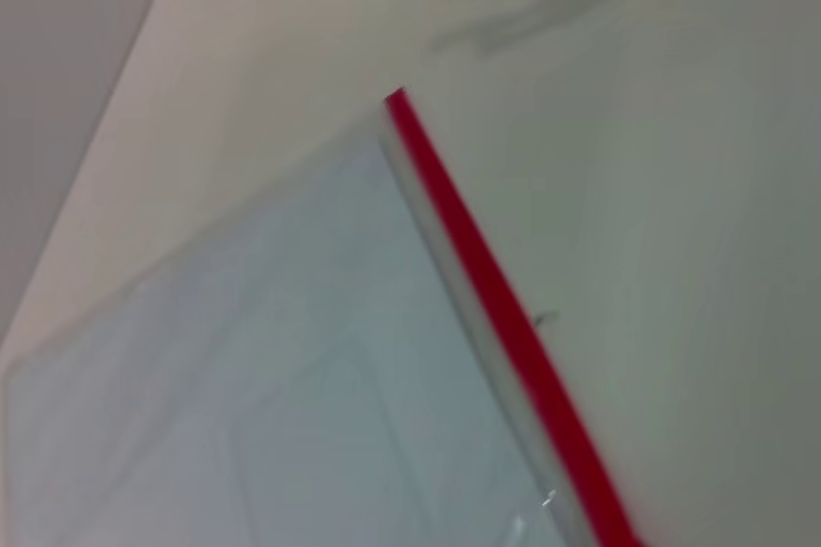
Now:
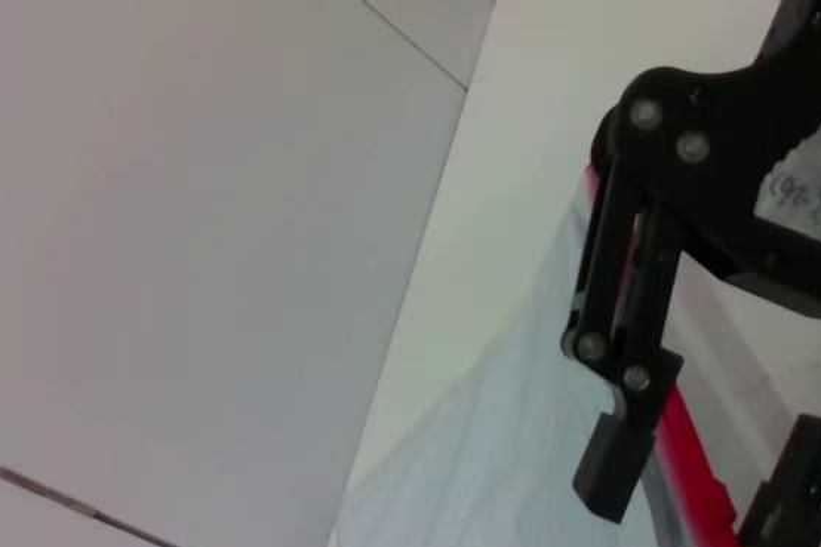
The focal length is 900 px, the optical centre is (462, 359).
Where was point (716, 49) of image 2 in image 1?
out of view
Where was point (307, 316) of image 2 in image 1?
out of view
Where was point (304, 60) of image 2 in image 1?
out of view
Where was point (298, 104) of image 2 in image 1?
out of view
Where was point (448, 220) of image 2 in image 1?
[158, 63]
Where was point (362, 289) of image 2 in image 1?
[45, 125]
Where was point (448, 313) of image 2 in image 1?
[147, 174]
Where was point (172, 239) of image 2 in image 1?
out of view
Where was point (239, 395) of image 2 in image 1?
out of view
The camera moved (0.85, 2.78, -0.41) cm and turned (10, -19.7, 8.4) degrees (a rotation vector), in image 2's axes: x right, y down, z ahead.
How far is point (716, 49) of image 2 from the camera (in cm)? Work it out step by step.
Match in image 1: out of view, so can't triangulate
Depth by eye ≈ 41.6 cm
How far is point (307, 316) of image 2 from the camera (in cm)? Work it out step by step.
Match in image 1: out of view, so can't triangulate
Depth by eye ≈ 48.4 cm
